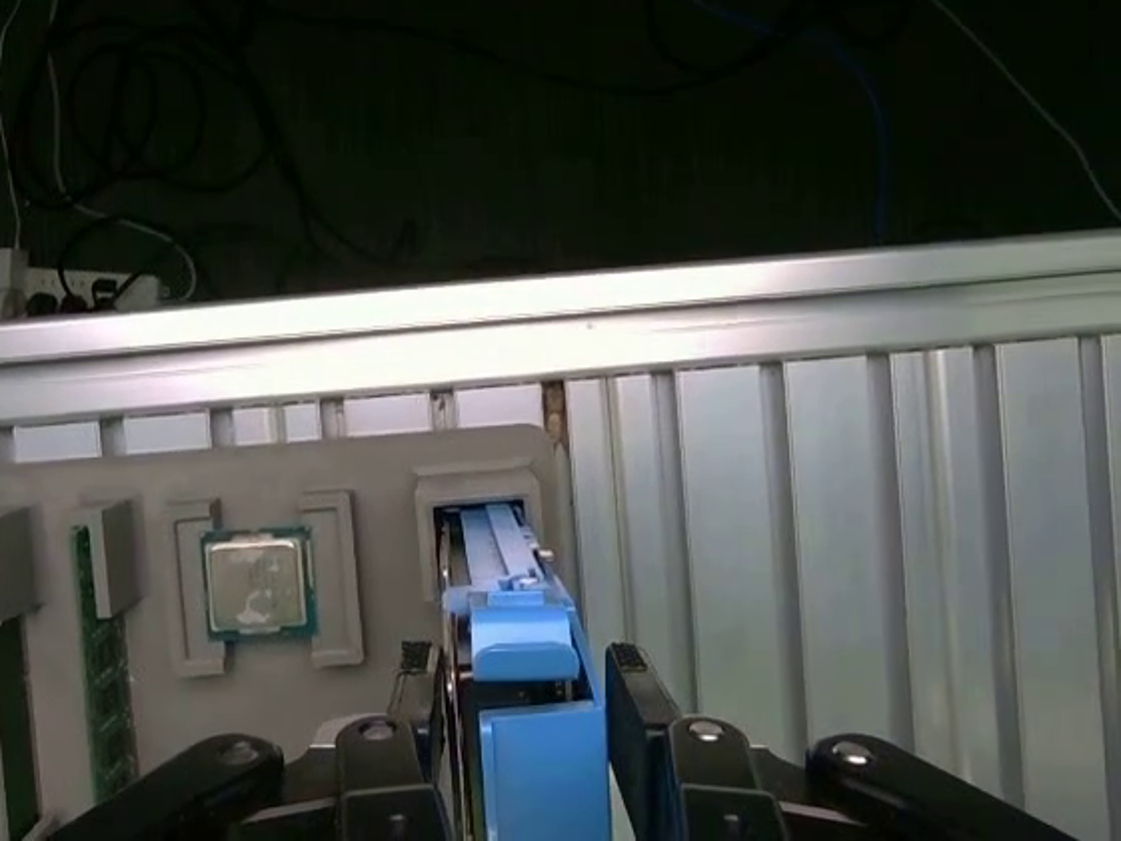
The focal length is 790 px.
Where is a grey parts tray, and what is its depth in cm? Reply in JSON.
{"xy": [382, 462], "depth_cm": 27.9}
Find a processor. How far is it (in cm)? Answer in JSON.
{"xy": [260, 584], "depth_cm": 26.6}
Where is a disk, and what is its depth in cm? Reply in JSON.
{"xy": [522, 634], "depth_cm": 13.6}
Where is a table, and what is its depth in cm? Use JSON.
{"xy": [842, 482], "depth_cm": 29.0}
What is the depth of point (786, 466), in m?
0.29
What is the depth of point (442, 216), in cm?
112.0
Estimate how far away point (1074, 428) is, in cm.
29.1
